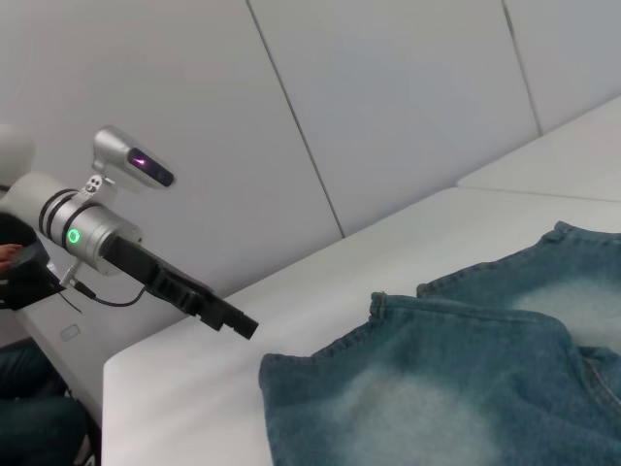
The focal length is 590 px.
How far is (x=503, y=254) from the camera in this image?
0.626 metres

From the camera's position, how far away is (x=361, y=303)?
2.157 feet

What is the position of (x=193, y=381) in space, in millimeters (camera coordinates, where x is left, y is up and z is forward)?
(134, -159, 641)

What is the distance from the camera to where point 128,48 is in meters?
0.791

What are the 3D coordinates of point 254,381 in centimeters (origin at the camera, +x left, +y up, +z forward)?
(6.2, -14.5, 58.3)

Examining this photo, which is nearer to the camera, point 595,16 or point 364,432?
point 364,432

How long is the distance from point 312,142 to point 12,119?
1.339 feet

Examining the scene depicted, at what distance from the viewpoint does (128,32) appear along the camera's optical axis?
788 mm

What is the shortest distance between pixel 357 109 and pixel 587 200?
0.375 metres

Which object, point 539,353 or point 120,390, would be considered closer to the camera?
point 539,353

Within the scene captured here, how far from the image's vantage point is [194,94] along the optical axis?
0.828m

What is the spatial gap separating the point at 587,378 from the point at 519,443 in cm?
6.6

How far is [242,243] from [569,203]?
1.496 ft

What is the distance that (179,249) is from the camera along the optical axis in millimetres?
861

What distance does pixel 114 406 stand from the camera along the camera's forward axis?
26.08 inches

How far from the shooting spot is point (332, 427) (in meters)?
0.459

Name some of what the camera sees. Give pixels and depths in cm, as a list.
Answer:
- shorts (466, 389): 43.1 cm
